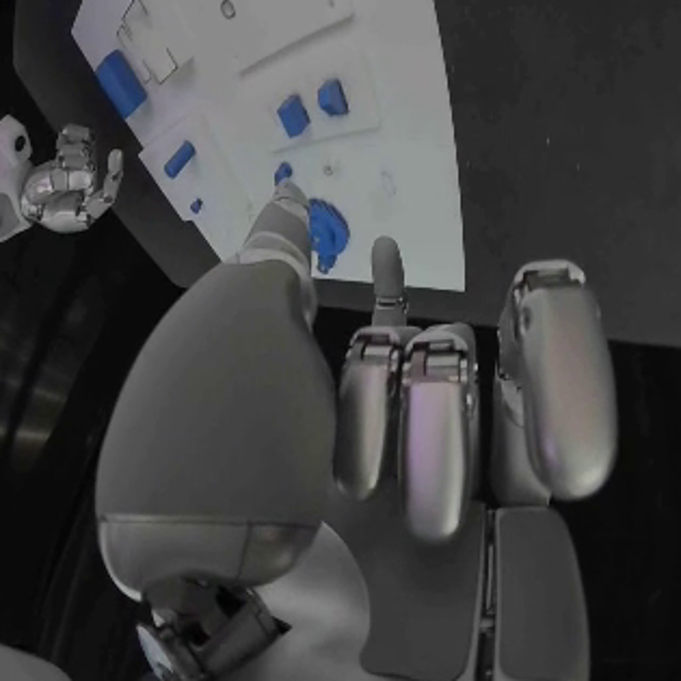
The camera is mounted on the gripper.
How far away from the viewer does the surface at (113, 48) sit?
Roughly 0.190 meters from the viewpoint.
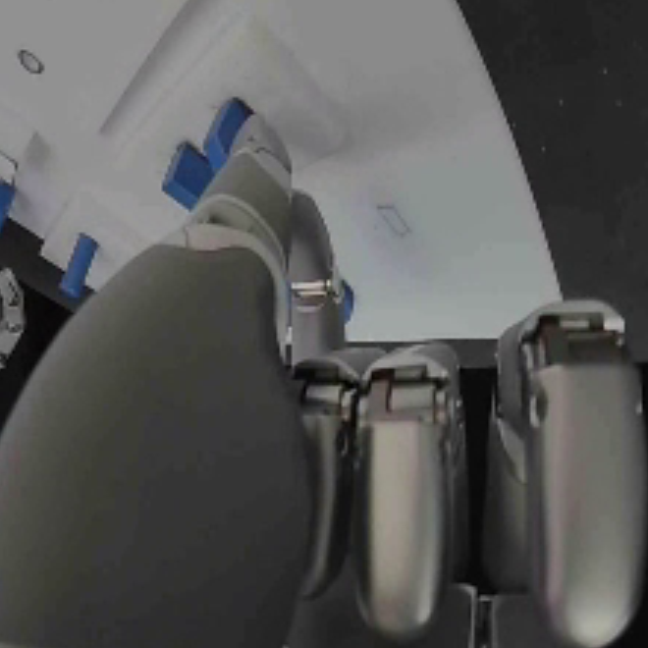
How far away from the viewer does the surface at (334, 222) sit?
Roughly 0.191 meters from the viewpoint.
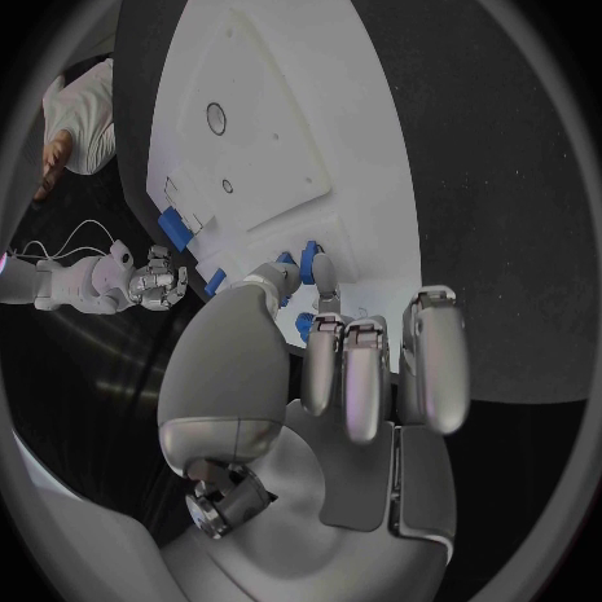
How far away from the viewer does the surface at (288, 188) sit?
Roughly 0.114 meters from the viewpoint.
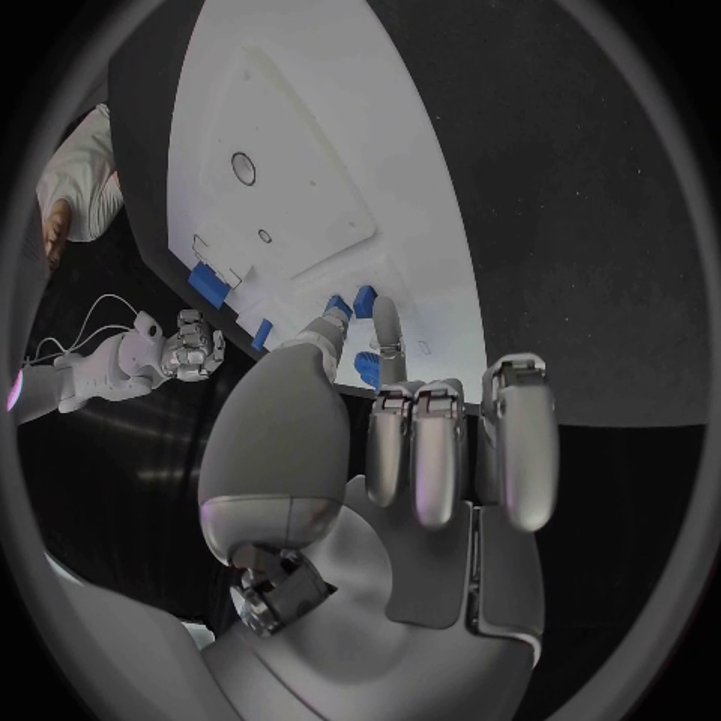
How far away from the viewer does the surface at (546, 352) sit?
Roughly 0.135 meters from the viewpoint.
